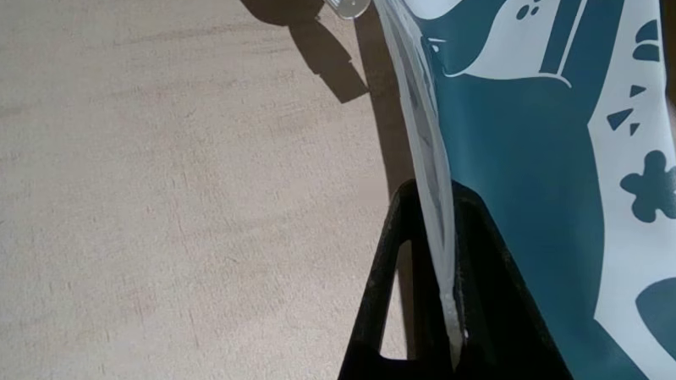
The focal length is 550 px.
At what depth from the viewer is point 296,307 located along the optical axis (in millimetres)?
132

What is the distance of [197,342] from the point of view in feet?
0.42

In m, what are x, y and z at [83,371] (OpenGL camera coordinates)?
(-0.058, -0.042, -0.127)

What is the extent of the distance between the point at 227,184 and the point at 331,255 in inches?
1.37

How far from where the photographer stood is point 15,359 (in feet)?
0.43

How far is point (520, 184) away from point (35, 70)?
0.469 feet

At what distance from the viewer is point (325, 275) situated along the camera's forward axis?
0.14 meters

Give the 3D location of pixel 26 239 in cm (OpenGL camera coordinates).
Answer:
(-7.8, -1.3, -14.4)

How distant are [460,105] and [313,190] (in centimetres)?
4.5

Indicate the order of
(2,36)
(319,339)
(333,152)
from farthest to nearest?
1. (2,36)
2. (333,152)
3. (319,339)

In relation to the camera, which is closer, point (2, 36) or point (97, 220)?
point (97, 220)

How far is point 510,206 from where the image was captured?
12.9 centimetres

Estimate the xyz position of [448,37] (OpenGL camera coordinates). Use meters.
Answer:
(0.031, 0.043, -0.153)

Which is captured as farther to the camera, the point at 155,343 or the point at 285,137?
the point at 285,137

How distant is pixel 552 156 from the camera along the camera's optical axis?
12.8 cm

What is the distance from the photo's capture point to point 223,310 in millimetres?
133

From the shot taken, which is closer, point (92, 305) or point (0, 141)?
point (92, 305)

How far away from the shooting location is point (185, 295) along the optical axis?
135 mm

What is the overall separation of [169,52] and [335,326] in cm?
9.8

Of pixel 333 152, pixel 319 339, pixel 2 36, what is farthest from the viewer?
pixel 2 36

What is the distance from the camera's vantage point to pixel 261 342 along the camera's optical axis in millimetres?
129

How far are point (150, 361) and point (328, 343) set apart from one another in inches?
1.61

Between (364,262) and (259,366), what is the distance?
0.116ft
